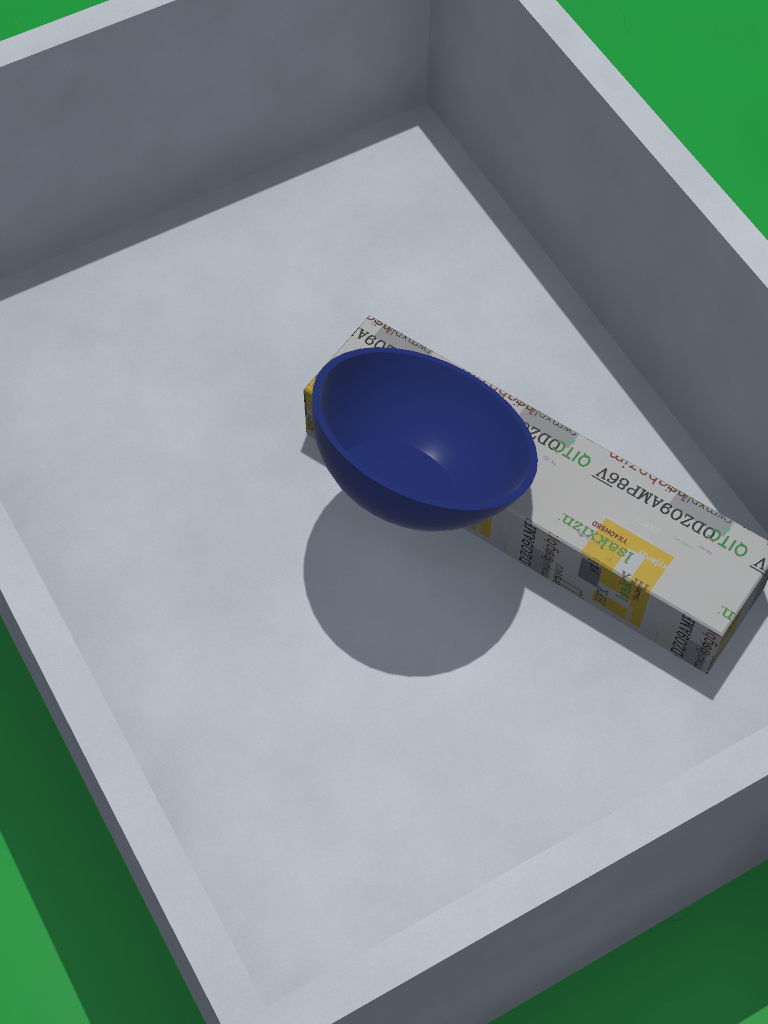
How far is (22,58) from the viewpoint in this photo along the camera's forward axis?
0.651 m

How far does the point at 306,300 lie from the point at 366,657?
178mm

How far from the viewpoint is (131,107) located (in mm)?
701

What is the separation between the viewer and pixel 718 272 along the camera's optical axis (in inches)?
24.41

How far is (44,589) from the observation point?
0.530 metres

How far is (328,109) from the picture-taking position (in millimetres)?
767

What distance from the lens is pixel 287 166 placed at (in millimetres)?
778

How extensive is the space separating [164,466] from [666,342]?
8.45 inches

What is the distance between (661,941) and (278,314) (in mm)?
315

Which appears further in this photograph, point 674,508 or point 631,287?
point 631,287

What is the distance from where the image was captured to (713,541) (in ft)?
2.084

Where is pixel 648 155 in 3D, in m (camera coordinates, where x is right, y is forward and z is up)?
(0.100, 0.629, 0.135)

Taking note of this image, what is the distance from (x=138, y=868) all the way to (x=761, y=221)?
1.421ft

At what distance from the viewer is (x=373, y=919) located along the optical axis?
1.951ft

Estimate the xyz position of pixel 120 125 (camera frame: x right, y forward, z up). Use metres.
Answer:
(-0.112, 0.706, 0.165)

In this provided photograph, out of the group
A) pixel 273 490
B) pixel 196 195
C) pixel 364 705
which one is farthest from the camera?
pixel 196 195

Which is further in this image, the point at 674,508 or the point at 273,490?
the point at 273,490

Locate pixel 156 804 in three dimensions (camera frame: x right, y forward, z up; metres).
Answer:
(-0.068, 0.493, -0.087)

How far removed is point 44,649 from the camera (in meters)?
0.519

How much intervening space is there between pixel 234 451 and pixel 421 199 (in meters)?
0.160

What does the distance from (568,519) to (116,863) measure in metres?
0.214

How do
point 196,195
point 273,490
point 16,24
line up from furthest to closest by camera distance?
point 16,24 → point 196,195 → point 273,490
